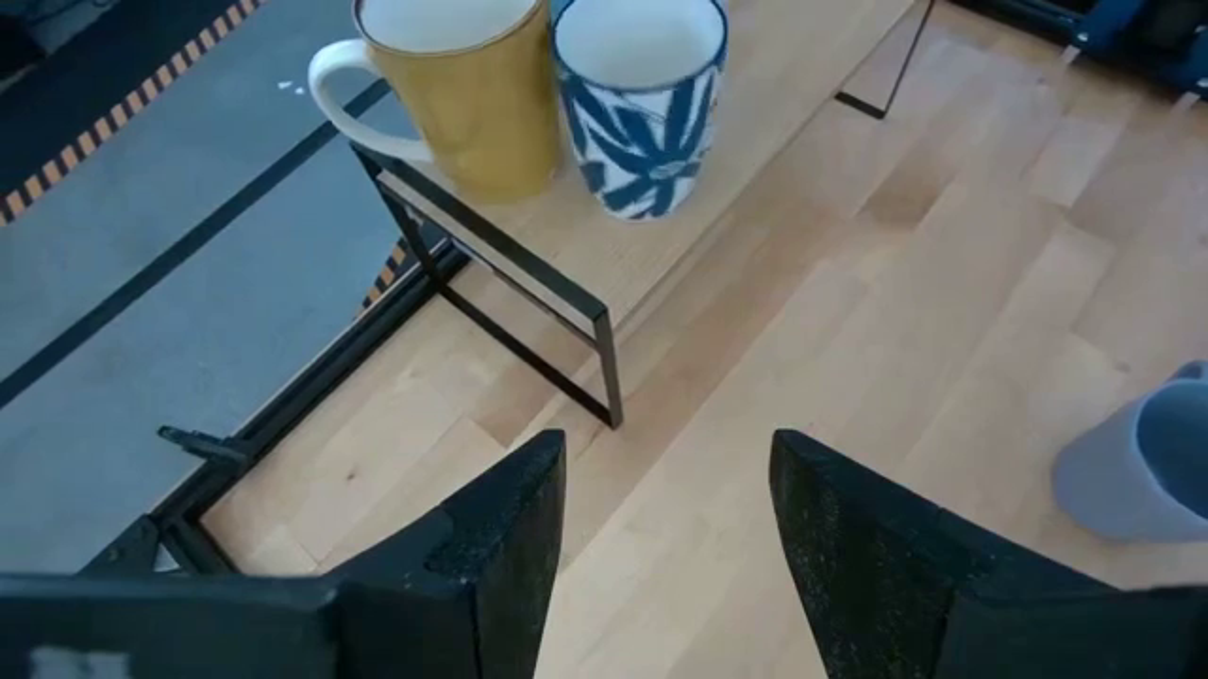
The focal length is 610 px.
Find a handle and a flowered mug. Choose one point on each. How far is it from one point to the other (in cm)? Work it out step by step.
Handle: pixel (346, 55), depth ~ 30.7 cm
Flowered mug: pixel (638, 48), depth ~ 30.9 cm
Gap across the image ~ 14.8 cm
Depth gap = 30.9 - 30.7 = 0.2 cm
Distance = sqrt(gap across the image**2 + depth gap**2) = sqrt(14.8**2 + 0.2**2) = 14.8 cm
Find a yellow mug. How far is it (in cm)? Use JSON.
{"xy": [459, 55], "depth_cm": 28.3}
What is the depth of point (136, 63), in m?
1.943
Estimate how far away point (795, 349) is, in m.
0.490
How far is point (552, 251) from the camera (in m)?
0.369
